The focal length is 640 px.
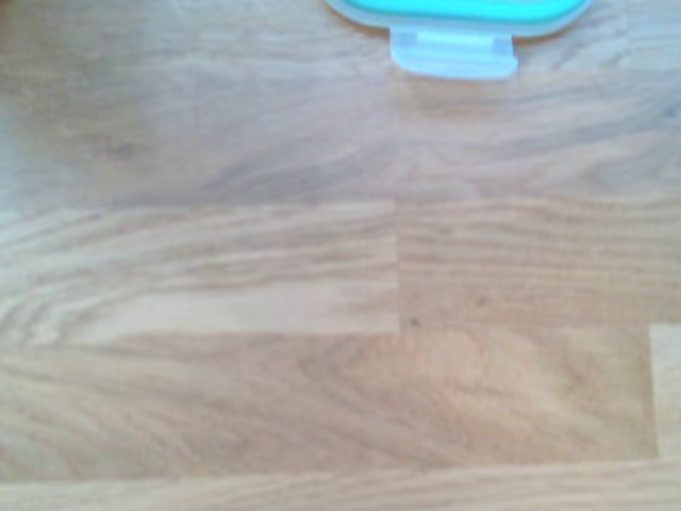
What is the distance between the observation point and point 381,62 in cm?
26.5

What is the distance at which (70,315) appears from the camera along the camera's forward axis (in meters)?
0.253

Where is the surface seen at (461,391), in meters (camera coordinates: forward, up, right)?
(0.254, -0.052, 0.044)

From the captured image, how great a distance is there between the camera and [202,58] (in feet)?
0.865

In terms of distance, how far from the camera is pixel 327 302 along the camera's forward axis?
25.6 centimetres

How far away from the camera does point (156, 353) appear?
0.828ft

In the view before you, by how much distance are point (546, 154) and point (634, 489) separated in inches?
5.40

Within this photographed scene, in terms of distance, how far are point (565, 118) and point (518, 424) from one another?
0.412 feet

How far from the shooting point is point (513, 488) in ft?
0.826

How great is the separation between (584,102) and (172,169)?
6.73 inches

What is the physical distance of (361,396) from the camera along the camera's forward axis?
0.253 metres

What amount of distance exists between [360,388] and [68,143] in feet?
0.502

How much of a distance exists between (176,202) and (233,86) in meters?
0.053

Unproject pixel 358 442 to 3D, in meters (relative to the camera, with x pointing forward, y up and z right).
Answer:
(0.251, -0.072, 0.003)

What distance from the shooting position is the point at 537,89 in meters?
0.266

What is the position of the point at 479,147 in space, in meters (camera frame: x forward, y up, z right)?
(0.263, 0.046, 0.053)

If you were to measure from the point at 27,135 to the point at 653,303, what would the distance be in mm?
261

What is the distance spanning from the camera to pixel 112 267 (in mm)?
255
